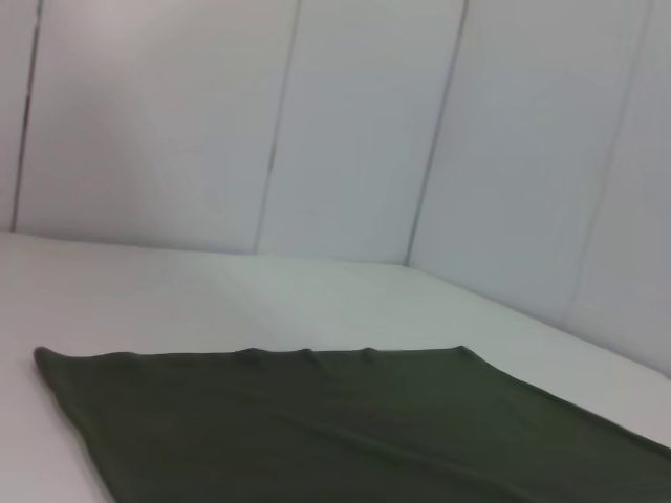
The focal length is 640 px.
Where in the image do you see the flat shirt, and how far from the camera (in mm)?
(316, 430), 518 mm

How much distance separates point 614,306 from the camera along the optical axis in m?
1.032

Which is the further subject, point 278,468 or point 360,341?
point 360,341

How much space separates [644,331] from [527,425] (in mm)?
475

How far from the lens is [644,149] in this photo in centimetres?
100.5

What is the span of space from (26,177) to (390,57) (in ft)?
2.221

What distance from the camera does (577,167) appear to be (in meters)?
1.094

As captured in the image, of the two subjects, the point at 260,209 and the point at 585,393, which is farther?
the point at 260,209

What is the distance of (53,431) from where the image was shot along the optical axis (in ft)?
1.432

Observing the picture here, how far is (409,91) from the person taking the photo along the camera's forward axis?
127.2cm

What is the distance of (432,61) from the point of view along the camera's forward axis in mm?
1289

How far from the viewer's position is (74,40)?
91.2 centimetres

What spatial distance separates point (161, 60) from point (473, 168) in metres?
0.628

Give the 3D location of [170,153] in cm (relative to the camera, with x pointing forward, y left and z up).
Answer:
(102.2, 25.2, 16.3)

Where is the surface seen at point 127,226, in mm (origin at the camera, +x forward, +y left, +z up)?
(1018, 318, 46)

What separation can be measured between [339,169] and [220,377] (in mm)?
699

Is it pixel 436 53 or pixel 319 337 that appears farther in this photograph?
pixel 436 53

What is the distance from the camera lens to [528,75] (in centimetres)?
118.1
